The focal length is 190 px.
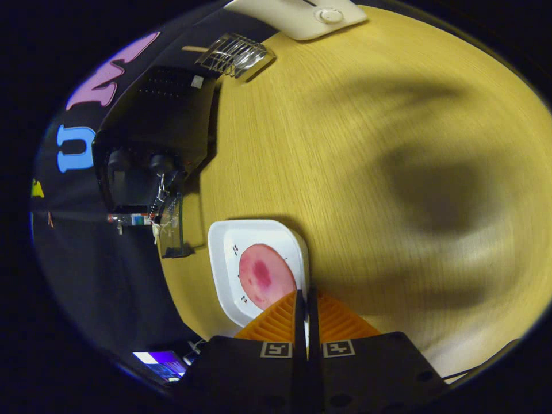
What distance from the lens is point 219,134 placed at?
0.829 feet

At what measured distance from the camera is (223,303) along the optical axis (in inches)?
8.67

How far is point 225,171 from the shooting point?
0.237m

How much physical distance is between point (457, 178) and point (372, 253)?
0.089 meters

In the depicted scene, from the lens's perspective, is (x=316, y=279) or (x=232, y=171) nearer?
(x=316, y=279)

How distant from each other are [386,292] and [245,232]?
6.07 inches

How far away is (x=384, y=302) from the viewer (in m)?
0.107

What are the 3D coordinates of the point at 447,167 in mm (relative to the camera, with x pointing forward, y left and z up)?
(80, -111, 32)

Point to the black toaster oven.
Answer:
[156,132]

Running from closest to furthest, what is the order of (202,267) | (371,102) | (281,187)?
(371,102) → (281,187) → (202,267)

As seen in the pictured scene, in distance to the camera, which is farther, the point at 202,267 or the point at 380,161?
the point at 202,267

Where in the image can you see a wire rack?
[234, 54]

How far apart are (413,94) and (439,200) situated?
3.94 inches

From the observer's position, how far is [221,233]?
8.96 inches

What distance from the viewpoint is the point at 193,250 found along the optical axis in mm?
318

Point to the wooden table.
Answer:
(372, 144)

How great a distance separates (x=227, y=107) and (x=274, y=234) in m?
0.234

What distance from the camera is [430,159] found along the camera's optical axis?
8.8 cm

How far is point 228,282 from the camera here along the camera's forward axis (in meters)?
0.232

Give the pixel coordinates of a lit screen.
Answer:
(162, 364)

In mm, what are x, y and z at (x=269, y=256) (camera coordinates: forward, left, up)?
(173, 7, -54)

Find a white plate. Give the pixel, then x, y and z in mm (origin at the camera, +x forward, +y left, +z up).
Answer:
(225, 259), at (234, 70, -79)
